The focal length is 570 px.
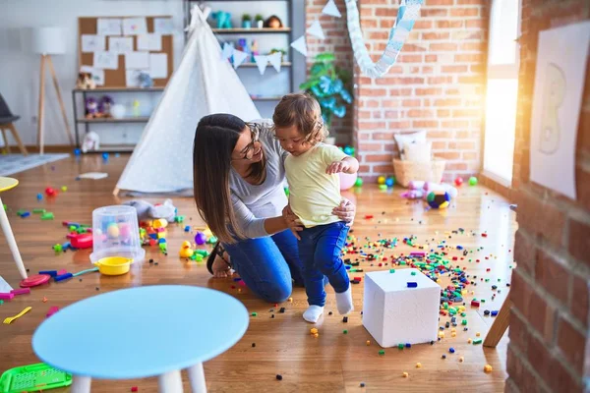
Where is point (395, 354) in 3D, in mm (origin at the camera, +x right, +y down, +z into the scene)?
(306, 479, 1740)

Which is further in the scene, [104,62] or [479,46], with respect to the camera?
[104,62]

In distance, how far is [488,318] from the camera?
6.49ft

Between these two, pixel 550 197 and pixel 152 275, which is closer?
pixel 550 197

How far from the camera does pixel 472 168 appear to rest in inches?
177

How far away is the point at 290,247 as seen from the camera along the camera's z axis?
7.63ft

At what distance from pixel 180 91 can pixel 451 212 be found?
6.81ft

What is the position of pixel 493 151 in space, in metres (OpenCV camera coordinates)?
(1.50, -0.34, 4.35)

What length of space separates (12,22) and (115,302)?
6.28m

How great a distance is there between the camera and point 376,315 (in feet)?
5.92

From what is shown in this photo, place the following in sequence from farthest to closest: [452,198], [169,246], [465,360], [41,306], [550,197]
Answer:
[452,198], [169,246], [41,306], [465,360], [550,197]

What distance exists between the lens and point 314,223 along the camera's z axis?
185 cm

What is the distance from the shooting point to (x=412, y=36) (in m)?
4.30

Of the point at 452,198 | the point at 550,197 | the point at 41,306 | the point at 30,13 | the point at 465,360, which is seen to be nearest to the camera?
the point at 550,197

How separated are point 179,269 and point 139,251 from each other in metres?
0.28

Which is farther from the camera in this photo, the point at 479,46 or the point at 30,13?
the point at 30,13

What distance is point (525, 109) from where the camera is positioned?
115 centimetres

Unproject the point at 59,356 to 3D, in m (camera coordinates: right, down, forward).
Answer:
(-0.39, 0.27, 0.96)

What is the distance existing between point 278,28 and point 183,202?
2957mm

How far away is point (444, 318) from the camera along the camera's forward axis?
1.98 metres

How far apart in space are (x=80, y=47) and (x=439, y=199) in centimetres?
470

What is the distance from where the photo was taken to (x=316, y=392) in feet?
5.05

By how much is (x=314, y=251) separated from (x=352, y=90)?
12.3 feet
